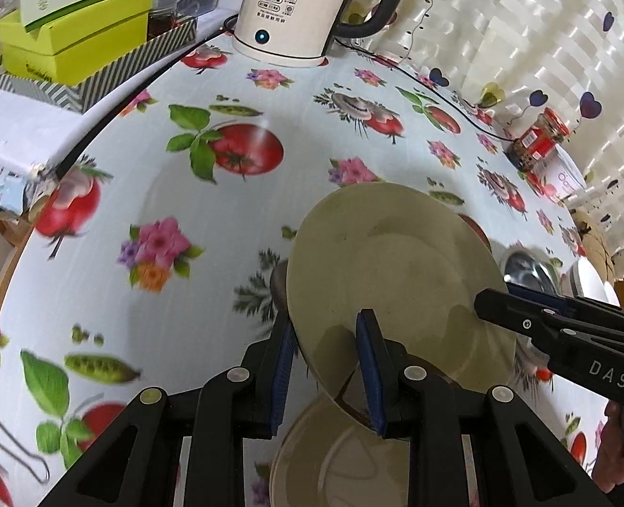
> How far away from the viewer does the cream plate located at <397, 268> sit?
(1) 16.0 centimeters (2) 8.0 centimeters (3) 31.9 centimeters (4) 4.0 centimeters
1
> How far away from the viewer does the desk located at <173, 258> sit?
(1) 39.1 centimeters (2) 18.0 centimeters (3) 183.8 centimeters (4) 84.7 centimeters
2
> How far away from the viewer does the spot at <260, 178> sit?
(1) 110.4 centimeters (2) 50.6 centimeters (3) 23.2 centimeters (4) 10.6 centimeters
3
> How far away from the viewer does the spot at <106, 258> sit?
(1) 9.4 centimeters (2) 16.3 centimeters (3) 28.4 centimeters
2
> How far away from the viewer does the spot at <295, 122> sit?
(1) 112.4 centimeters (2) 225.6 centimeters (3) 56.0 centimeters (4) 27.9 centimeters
4
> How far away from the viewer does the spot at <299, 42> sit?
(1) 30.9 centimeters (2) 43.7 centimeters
1
